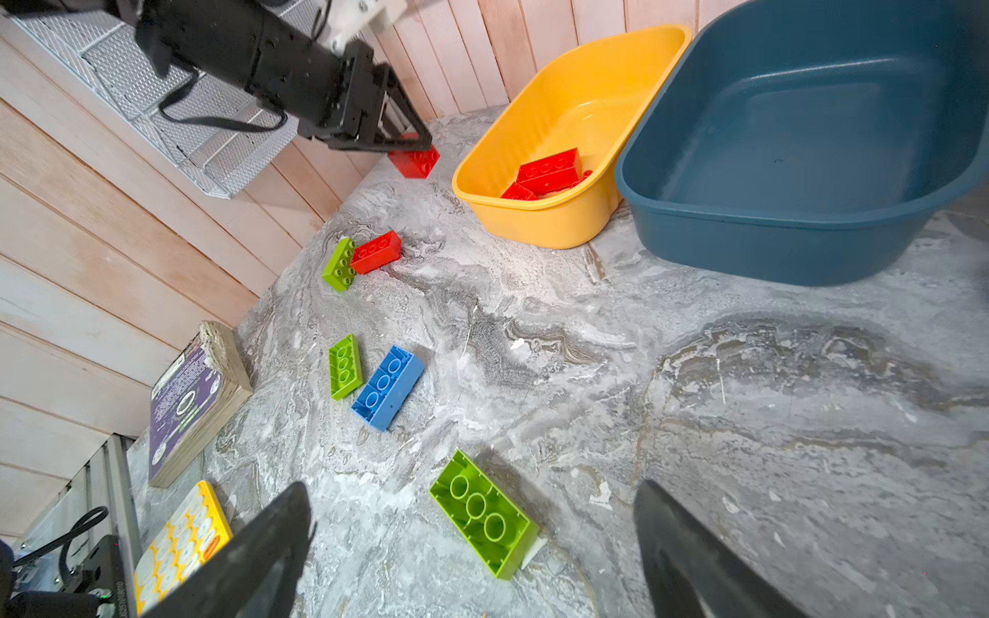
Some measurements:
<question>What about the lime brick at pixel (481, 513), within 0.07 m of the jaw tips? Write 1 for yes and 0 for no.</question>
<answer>0</answer>
